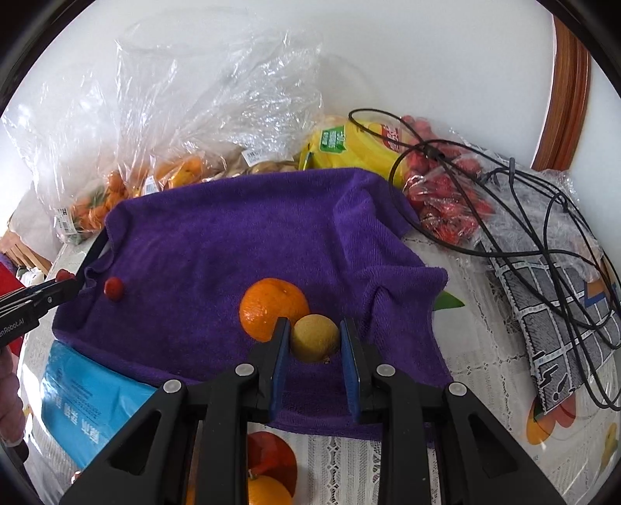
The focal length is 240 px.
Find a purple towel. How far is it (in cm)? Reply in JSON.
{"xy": [188, 251], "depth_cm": 22.2}
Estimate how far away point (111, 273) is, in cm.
21.3
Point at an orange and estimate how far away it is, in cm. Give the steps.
Position in the image: (268, 300)
Opposite edges: (241, 324), (299, 289)
Size in pixels = sqrt((299 - 241)^2 + (324 - 289)^2) = 68 px
True size ≈ 4.2 cm
Depth = focal length * true size / size in pixels = 240 * 4.2 / 68 = 14.8 cm
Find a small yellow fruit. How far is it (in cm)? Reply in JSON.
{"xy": [315, 339], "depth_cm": 10.5}
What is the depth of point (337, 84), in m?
0.257
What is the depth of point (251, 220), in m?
0.239
